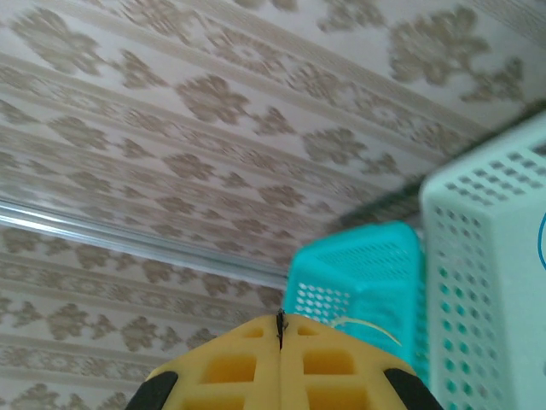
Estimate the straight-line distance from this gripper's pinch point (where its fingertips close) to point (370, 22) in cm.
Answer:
22.1

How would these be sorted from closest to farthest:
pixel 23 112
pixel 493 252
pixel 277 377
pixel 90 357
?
pixel 277 377
pixel 493 252
pixel 23 112
pixel 90 357

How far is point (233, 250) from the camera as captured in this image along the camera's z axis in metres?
0.753

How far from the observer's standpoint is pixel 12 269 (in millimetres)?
637

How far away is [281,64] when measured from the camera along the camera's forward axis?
272mm

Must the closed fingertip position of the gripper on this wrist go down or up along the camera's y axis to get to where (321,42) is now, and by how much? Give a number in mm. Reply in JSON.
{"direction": "up", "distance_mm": 157}

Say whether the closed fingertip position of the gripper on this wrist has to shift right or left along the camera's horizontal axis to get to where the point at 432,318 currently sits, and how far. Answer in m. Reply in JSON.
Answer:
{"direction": "right", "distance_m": 0.125}

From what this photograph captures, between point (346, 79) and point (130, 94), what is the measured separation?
210 mm

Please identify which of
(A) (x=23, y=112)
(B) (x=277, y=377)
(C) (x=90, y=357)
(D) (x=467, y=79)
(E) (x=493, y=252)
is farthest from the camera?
(C) (x=90, y=357)

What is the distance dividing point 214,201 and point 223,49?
0.293m

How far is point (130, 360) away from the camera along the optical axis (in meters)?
0.659

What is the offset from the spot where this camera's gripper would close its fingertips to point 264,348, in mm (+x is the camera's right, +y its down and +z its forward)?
(-4, -5, -22)

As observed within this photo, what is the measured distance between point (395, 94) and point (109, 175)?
1.355ft

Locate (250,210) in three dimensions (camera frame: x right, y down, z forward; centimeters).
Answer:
(-4.1, 0.9, 54.1)

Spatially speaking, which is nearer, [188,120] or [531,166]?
[531,166]

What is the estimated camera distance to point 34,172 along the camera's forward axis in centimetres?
51.6

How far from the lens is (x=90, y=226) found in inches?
27.15

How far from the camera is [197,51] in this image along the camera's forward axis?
0.891ft

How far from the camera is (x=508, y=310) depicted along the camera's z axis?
0.291m

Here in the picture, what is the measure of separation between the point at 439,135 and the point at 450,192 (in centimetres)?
5.6

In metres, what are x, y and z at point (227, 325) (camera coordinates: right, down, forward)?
(-0.109, 0.274, 0.754)

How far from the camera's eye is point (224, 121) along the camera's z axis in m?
0.348

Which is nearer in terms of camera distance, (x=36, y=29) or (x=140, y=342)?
(x=36, y=29)

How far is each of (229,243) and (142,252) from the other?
0.196 m

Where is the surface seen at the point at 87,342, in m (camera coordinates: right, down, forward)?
(-0.366, 0.269, 0.642)

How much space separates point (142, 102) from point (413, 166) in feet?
0.981
